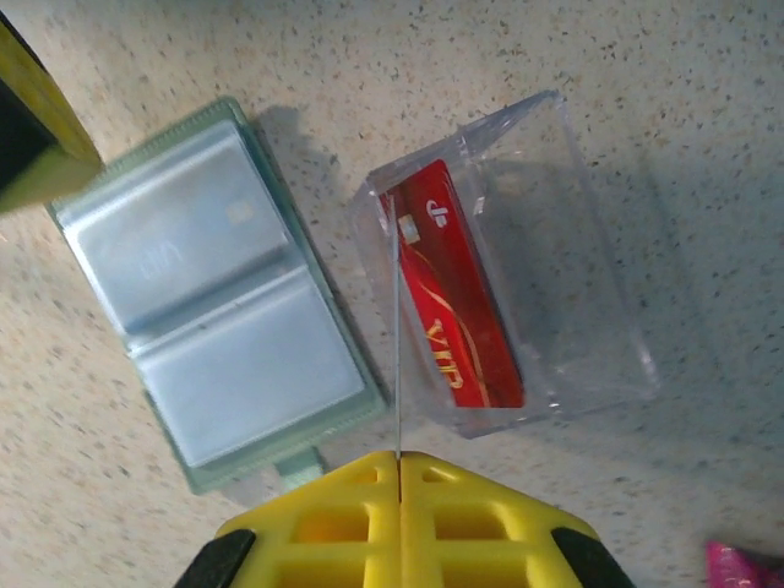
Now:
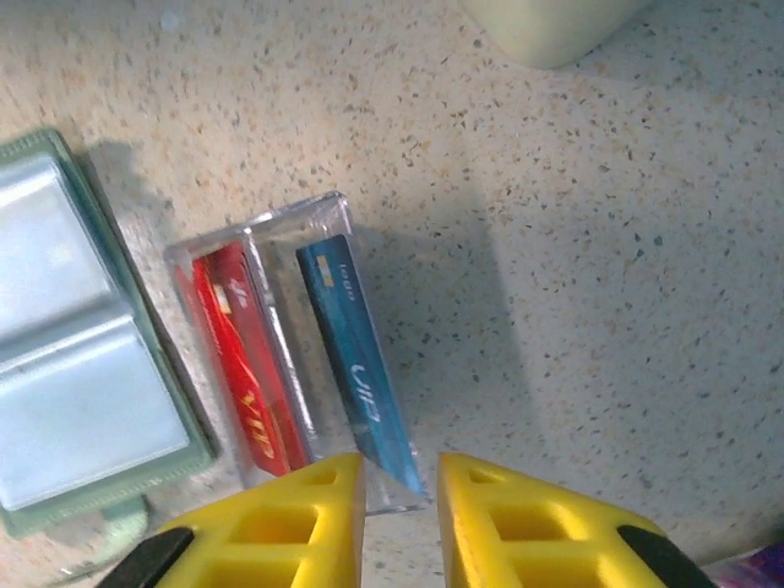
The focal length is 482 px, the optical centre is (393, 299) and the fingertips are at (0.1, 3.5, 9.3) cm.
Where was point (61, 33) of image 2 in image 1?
[234, 15]
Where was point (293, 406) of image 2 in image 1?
[500, 318]
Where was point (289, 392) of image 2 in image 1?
[495, 304]
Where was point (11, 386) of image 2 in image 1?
[195, 343]
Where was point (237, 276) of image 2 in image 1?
[436, 195]
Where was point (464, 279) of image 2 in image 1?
[625, 205]
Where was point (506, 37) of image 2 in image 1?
out of view
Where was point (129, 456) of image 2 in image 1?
[303, 408]
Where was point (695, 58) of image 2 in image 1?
out of view
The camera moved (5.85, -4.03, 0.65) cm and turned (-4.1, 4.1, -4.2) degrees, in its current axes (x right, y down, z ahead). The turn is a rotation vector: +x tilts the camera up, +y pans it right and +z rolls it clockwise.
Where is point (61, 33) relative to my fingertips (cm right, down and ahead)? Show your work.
Same point in image 1: (234, 15)
Lens distortion: small
With the camera's turn undone = (234, 15) rotated by (4.1, -4.1, 4.2) degrees = (210, -55)
Shift in x = 210 - 61 = 149 px
Pixels from centre = 210 - 393 = -183 px
Depth = (focal length · move right - pixels from centre · move ahead) / shift = (482 · 5.85 - (-183) · 0.65) / 149 = (2819.7 - (-118.95)) / 149 = 2938.65 / 149 = 19.7 cm
Right of the camera ≈ -13.8 cm
Down from the camera ≈ -11.0 cm
From the fingertips = (right, down, depth) - fingertips = (-13.8, -11.0, 19.7) - (0.1, 3.5, 9.3) = (-13.9, -14.5, 10.4) cm
If I closed now, would that point be between the fingertips? no
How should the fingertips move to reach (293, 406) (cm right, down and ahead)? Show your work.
Same point in image 1: (500, 318)
Lens distortion: small
With the camera's turn undone = (500, 318) rotated by (4.1, -4.1, 4.2) degrees = (464, 290)
Shift in x = 464 - 293 = 171 px
Pixels from centre = 464 - 393 = 71 px
Depth = (focal length · move right - pixels from centre · move ahead) / shift = (482 · 5.85 - 71 · 0.65) / 171 = (2819.7 - 46.15) / 171 = 2773.55 / 171 = 16.2 cm
Right of the camera = (x - centre x) · depth / focal length = (293 - 393) · 16.2 / 482 = -3.4 cm
Down from the camera = (y - centre y) · depth / focal length = (406 - 299) · 16.2 / 482 = 3.6 cm
From the fingertips = (right, down, depth) - fingertips = (-3.4, 3.6, 16.2) - (0.1, 3.5, 9.3) = (-3.5, 0.1, 6.9) cm
If I closed now, would that point be between the fingertips? no
